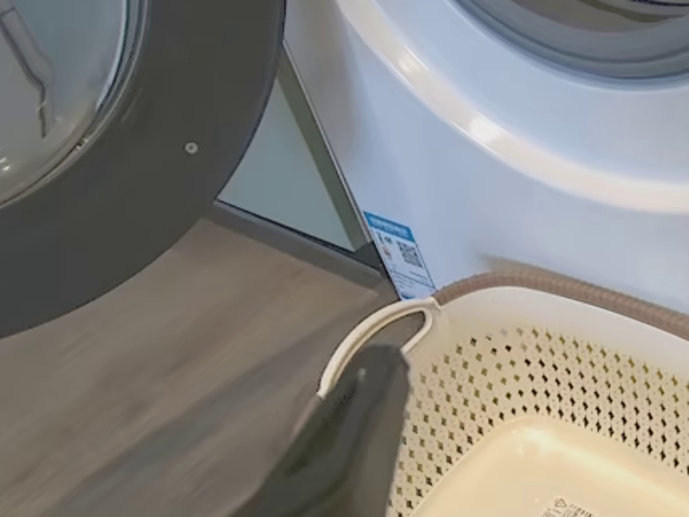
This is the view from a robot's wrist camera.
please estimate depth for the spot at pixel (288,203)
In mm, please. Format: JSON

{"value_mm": 853}

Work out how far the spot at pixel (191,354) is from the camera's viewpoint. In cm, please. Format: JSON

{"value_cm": 92.0}

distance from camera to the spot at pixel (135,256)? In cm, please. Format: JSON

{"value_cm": 56.4}

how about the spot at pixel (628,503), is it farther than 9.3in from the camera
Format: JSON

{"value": true}

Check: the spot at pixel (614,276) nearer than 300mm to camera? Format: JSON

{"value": false}

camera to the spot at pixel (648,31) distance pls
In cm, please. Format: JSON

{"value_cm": 38.8}

